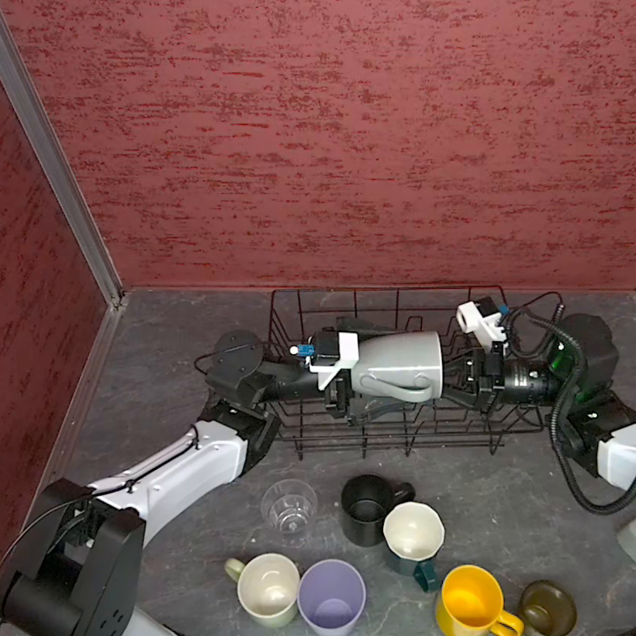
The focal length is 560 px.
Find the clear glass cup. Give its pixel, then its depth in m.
(289, 508), 0.915 m
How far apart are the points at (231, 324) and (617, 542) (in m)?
0.819
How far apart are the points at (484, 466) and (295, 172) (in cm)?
63.1
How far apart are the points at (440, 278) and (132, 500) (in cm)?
90.8
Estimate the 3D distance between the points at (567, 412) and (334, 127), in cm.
62.5
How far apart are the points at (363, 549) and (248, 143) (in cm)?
71.6
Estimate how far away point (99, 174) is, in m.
1.051
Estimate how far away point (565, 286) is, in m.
1.272
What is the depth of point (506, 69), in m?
0.892
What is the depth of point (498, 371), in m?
0.654
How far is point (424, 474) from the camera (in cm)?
96.3
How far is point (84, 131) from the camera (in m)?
0.982
